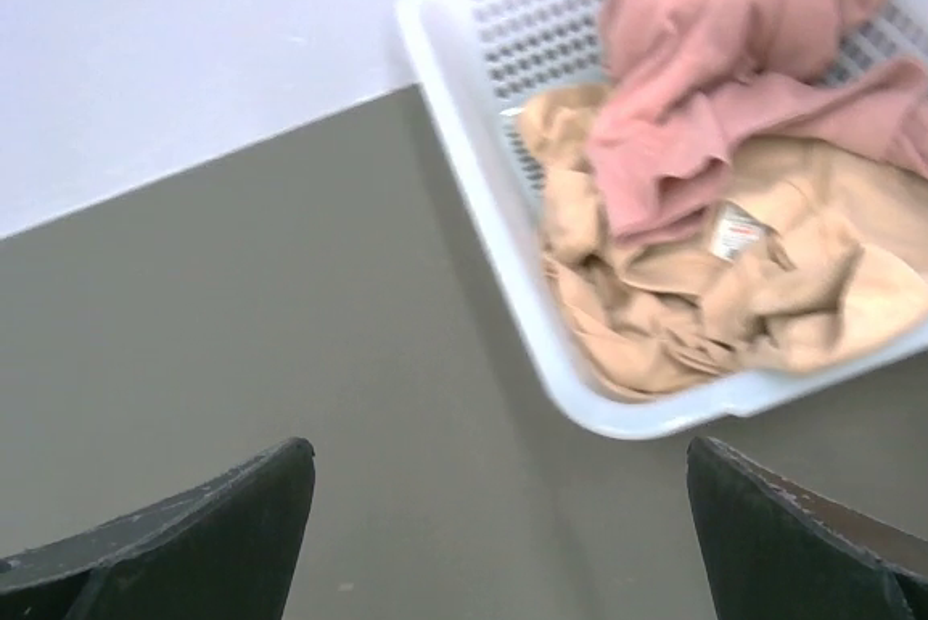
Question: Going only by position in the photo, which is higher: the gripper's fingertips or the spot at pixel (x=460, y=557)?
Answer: In the photo, the gripper's fingertips appear higher than the spot at pixel (x=460, y=557).

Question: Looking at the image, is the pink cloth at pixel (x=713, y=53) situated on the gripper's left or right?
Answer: It's right for the pink cloth at pixel (x=713, y=53).

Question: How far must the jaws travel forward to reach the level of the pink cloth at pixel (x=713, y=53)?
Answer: 27.3 cm or so.

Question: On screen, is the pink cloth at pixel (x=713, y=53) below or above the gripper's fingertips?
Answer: In the photo, the pink cloth at pixel (x=713, y=53) is above the gripper's fingertips.

